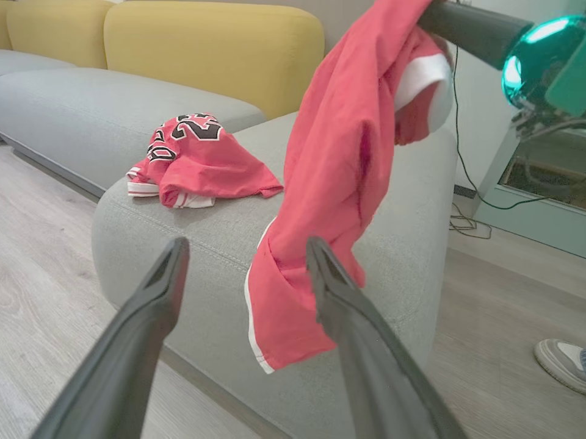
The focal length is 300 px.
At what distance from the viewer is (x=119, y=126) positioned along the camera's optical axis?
77.4 cm

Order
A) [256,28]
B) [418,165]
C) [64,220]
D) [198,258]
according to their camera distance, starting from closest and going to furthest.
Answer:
[198,258], [418,165], [64,220], [256,28]

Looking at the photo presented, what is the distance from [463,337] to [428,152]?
1.582ft

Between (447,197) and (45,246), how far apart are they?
106.7cm

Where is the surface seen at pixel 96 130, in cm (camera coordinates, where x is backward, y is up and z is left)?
(-81.0, 26.5, 58.4)

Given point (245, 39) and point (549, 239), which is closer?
point (245, 39)

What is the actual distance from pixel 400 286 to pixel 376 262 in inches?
1.56

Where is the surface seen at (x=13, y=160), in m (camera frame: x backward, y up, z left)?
(-1.191, 0.271, 1.291)

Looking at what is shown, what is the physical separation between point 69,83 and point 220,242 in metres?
1.103

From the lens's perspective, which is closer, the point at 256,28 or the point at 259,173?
the point at 259,173

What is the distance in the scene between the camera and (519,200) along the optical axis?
1.312 metres

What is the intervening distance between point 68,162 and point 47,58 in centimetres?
109.0

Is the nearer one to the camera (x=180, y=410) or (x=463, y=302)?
(x=180, y=410)

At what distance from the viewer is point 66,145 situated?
91.2 centimetres

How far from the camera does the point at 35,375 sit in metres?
0.513

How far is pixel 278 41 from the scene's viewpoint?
41.30 inches

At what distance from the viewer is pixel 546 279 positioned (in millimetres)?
1086

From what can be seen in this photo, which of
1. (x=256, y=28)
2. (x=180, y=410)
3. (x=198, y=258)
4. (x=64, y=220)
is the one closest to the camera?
(x=198, y=258)

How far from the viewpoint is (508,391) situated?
700mm

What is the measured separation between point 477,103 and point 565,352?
37.41 inches

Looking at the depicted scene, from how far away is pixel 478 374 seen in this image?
0.723 metres

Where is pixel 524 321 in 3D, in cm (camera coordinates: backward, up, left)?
(-89.9, -28.6, -64.3)

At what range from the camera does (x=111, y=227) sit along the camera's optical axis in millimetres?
463
